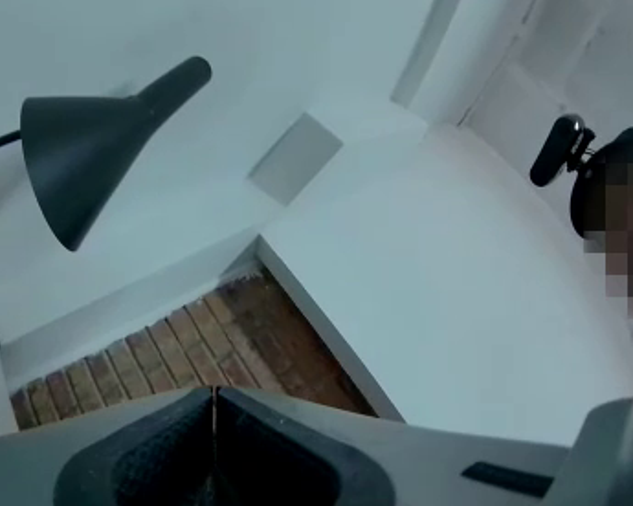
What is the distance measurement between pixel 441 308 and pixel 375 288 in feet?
0.650

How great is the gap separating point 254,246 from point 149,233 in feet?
0.891

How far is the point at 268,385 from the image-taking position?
610 mm

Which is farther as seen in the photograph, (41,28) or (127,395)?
(127,395)

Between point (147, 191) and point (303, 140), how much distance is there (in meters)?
0.384

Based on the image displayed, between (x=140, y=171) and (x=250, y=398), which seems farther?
(x=140, y=171)

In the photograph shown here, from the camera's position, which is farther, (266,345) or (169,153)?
(266,345)

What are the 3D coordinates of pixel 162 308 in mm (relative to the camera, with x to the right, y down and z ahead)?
(-362, 140, 584)

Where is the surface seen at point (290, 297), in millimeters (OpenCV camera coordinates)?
(-61, 113, 697)

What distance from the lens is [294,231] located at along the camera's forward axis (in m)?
0.702

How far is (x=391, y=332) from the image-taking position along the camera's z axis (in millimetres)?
650

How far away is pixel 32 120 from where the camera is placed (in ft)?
0.374

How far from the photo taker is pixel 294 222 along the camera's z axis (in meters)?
0.718

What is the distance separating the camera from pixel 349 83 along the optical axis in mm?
712

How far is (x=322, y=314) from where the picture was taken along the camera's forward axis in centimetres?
62.3

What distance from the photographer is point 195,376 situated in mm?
553

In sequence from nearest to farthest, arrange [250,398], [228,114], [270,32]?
[250,398] → [270,32] → [228,114]

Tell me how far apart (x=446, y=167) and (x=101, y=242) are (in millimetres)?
1261

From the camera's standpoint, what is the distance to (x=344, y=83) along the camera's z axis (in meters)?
0.696

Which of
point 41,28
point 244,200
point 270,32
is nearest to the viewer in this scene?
point 41,28

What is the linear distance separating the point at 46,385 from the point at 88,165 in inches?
23.86

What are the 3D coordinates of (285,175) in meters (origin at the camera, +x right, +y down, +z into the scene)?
(-0.069, -0.189, 0.663)

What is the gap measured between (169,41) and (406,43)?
2.414 feet
